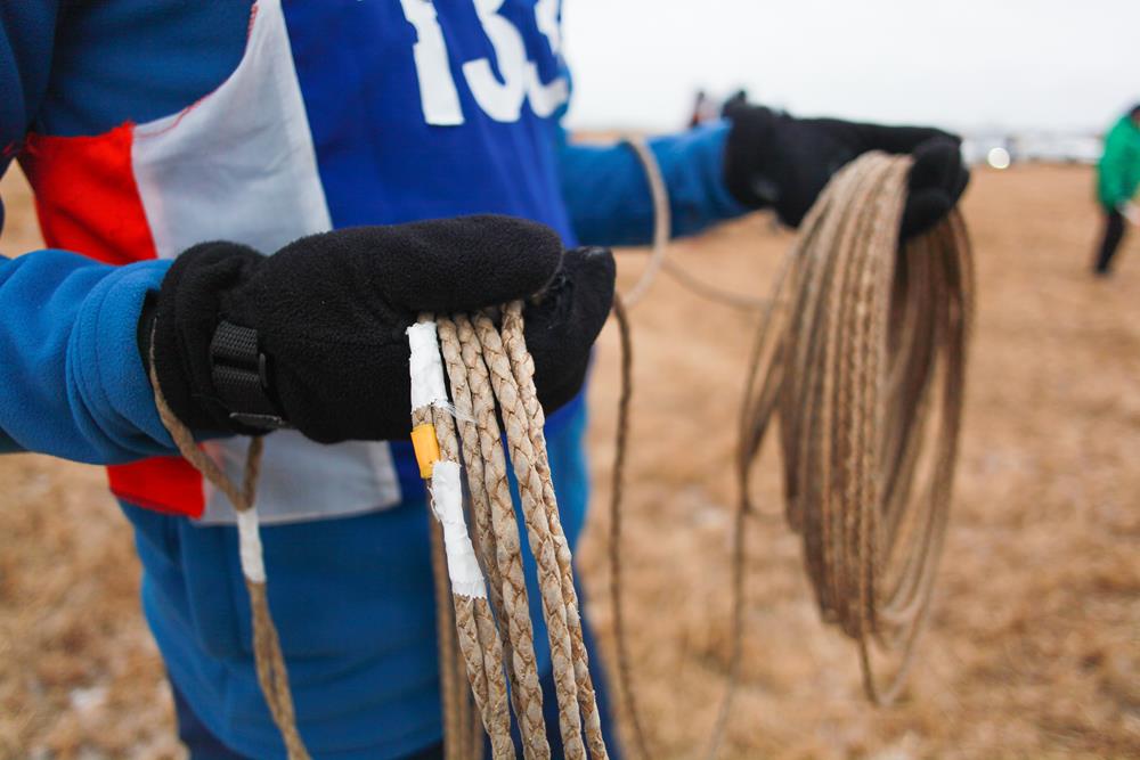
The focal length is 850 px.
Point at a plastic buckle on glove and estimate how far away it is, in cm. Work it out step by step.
Position in the image: (243, 377)
Opposite edges: (221, 323), (263, 428)
Size in pixels = √((263 - 221)² + (428 - 323)²) = 113 px
Actual size ≈ 4.5 cm
Distance = focal length × actual size / size in pixels = 850 × 4.5 / 113 = 33.8 cm
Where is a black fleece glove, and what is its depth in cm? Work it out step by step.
Position in the image: (358, 323)
Opposite edges: (146, 350), (611, 278)
Size in pixels = √((611 - 146)² + (350 - 278)²) = 471 px
Actual size ≈ 18.3 cm
Distance = focal length × actual size / size in pixels = 850 × 18.3 / 471 = 33.0 cm
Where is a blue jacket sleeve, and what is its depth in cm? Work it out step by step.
Position in the image: (627, 190)
Opposite edges: (563, 195), (723, 177)
Size in pixels = √((723 - 563)² + (195 - 177)²) = 161 px
Actual size ≈ 12.7 cm
Distance = focal length × actual size / size in pixels = 850 × 12.7 / 161 = 67.0 cm
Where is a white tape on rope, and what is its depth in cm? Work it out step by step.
Position in the image: (456, 531)
Opposite edges: (439, 462), (472, 597)
Size in pixels = √((472 - 439)² + (597 - 462)²) = 139 px
Actual size ≈ 5.0 cm
Distance = focal length × actual size / size in pixels = 850 × 5.0 / 139 = 30.6 cm
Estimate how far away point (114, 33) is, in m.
0.376
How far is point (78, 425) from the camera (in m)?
0.345
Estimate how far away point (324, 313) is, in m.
0.324
